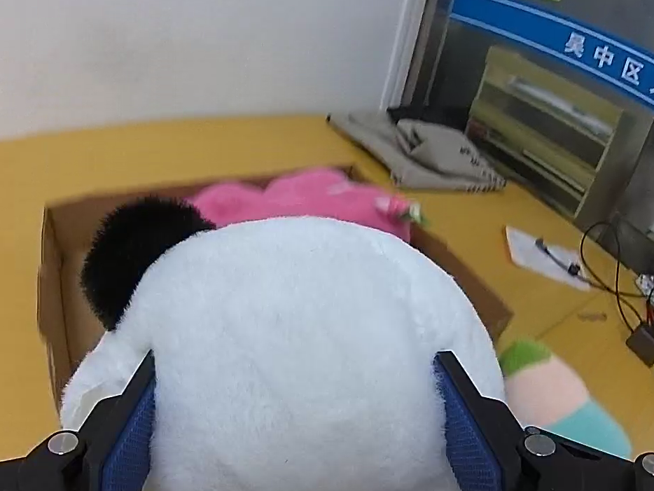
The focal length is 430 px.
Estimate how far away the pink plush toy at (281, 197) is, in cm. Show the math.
Actual size ≈ 25.7 cm
Edges: (199, 190), (419, 209)
Size in the image = √((419 - 199)² + (209 - 190)²) = 221 px
Depth = focal length × actual size / size in the image = 430 × 25.7 / 221 = 50.0 cm
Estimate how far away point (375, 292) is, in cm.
10.6
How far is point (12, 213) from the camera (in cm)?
55.0
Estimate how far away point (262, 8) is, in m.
0.872
